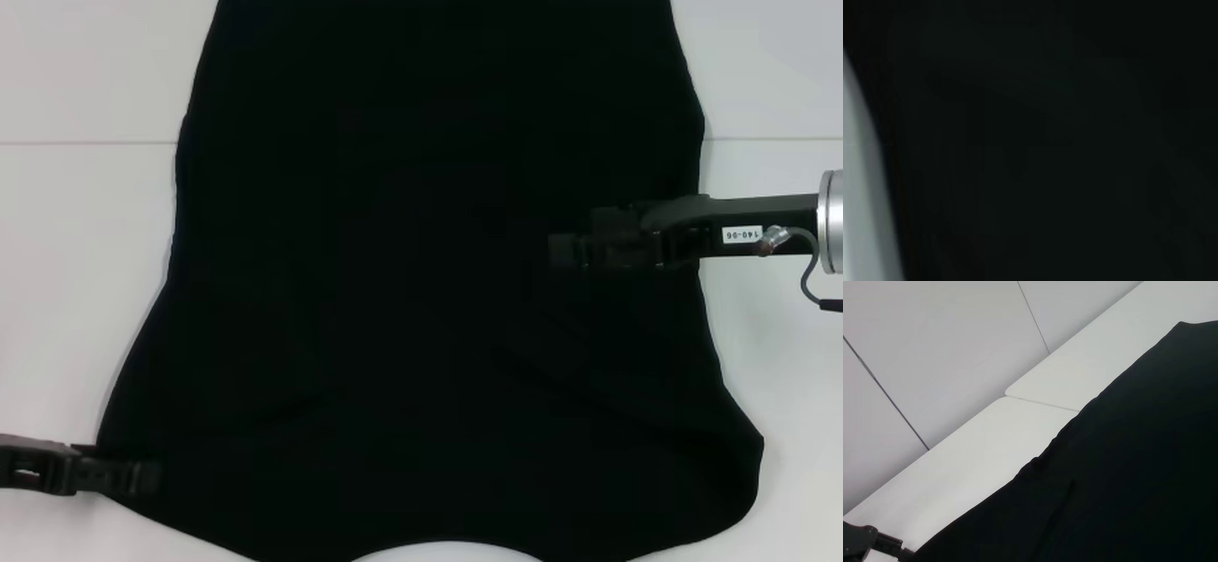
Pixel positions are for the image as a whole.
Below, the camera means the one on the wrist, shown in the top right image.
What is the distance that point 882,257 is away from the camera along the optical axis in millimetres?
223

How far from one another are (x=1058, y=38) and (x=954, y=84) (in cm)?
6.3

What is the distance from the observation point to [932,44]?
286 mm

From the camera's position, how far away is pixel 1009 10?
326mm

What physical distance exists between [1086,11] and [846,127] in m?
0.14

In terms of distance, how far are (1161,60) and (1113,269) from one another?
0.11m

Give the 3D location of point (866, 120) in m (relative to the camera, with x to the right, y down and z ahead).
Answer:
(-0.049, -0.006, 0.249)

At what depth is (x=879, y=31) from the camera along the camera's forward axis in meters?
0.28

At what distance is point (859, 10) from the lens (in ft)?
0.90

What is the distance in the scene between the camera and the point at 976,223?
0.25m

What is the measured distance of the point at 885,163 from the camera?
9.58 inches

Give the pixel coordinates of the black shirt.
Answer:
[1151,227]

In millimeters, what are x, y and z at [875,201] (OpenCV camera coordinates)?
(-43, 17, 232)

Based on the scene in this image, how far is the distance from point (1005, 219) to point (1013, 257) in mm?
13

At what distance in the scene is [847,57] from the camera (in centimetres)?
26.2
